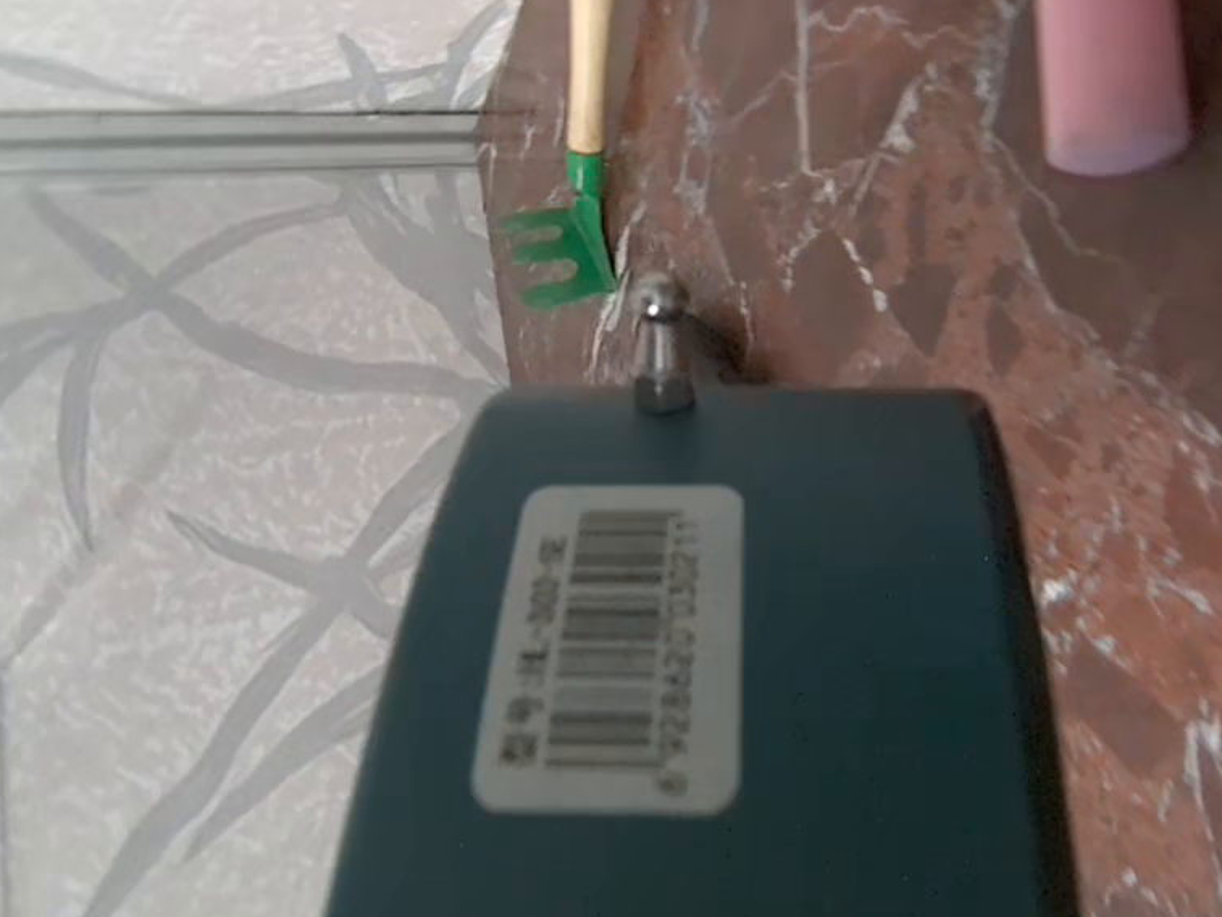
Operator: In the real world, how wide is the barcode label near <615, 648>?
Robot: I'd say 0.019 metres.
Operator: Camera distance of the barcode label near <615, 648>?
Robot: That's 0.085 metres.
